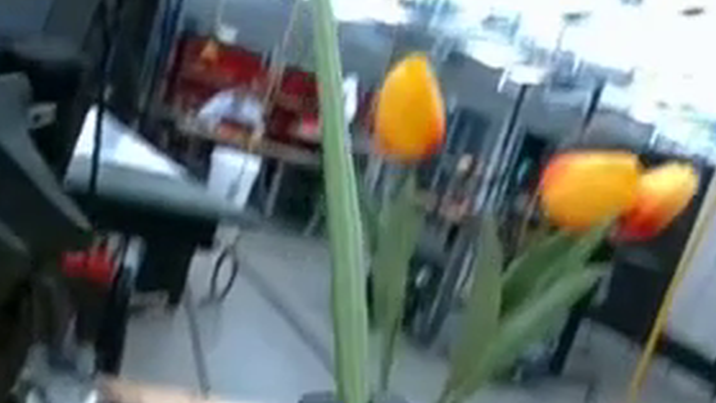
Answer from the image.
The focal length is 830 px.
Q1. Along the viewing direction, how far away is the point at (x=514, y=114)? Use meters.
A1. 5.627 m

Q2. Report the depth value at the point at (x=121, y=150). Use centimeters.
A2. 119.6 cm

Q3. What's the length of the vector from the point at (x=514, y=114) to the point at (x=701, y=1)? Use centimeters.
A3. 126.4 cm

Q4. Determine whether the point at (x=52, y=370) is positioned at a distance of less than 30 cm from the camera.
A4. no

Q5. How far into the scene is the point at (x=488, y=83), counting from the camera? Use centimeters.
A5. 560.2 cm

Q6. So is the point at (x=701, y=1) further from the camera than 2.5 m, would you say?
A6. yes

